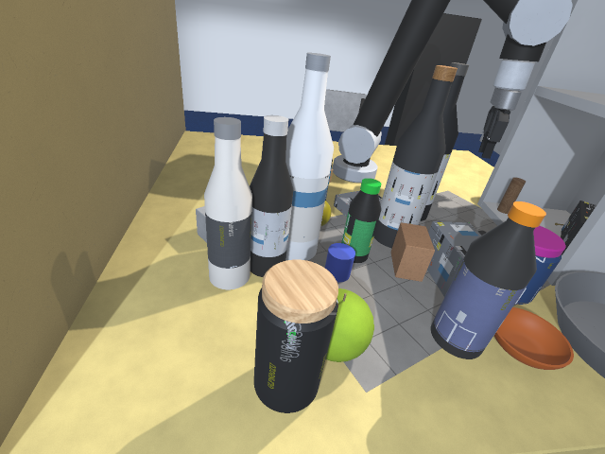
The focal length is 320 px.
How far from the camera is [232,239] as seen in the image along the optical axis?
0.415m

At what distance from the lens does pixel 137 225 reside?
1.858 feet

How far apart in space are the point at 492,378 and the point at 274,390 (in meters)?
0.271

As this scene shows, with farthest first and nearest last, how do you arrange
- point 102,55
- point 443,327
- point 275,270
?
point 102,55 → point 443,327 → point 275,270

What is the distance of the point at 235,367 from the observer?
0.362 m

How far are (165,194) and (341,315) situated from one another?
0.487 meters

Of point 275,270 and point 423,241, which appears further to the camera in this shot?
point 423,241

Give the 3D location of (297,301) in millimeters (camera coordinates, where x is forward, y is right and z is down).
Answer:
(255, -4, 59)

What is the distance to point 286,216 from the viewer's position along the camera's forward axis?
0.446 meters

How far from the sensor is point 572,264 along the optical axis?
20.84 inches

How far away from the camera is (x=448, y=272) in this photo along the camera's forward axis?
490 millimetres

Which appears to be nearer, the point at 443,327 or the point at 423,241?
the point at 443,327

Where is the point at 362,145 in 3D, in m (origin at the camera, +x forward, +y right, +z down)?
(0.777, 0.145, -0.197)

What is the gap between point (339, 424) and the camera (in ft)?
1.062

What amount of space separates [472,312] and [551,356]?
150 mm

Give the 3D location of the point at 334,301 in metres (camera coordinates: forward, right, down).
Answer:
(0.262, 0.026, 0.060)

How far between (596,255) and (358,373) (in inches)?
17.80

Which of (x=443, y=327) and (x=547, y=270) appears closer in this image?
(x=443, y=327)

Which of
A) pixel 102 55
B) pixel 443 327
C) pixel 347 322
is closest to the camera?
pixel 347 322

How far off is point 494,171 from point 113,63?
30.80 inches

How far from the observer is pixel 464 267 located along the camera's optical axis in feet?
1.219

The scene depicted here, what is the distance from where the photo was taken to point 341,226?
63.9 cm

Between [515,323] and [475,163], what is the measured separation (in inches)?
29.76
